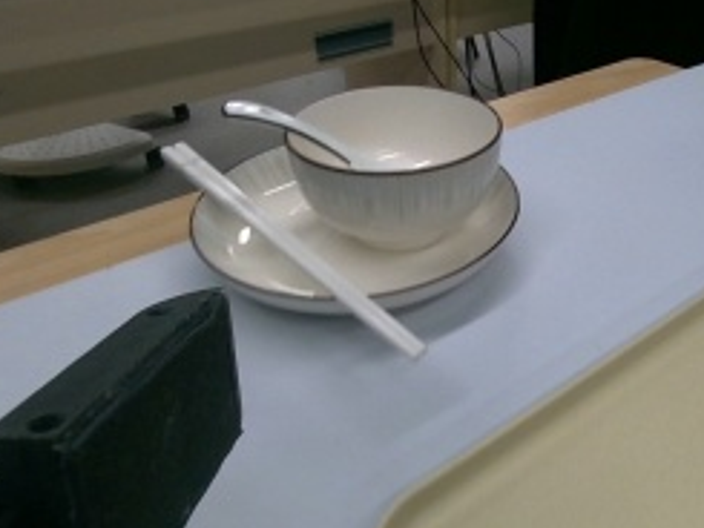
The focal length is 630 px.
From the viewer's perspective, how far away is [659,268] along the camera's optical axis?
0.323 meters

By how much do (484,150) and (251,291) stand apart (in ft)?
0.426

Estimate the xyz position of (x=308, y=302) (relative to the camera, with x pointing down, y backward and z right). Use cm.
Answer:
(1.8, -29.1, -1.8)

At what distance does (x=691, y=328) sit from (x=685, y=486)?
8.9cm

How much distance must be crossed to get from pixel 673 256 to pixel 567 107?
26.6 centimetres

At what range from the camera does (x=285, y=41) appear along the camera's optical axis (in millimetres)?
1456

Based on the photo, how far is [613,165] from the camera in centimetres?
42.1

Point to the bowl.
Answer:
[397,165]

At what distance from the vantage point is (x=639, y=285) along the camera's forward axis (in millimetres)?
313

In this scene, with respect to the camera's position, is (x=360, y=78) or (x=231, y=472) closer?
(x=231, y=472)

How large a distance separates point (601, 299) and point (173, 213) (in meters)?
0.303

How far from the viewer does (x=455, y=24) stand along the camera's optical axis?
5.313 ft

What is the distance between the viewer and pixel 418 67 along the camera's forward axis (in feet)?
5.411

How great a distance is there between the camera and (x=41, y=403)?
2.70 inches

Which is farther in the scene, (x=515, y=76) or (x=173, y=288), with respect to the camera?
(x=515, y=76)

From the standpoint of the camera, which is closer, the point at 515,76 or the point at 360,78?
the point at 360,78

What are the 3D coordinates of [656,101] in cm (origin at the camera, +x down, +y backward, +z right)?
(-14.0, -50.3, 26.0)

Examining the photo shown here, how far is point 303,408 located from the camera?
0.898 ft
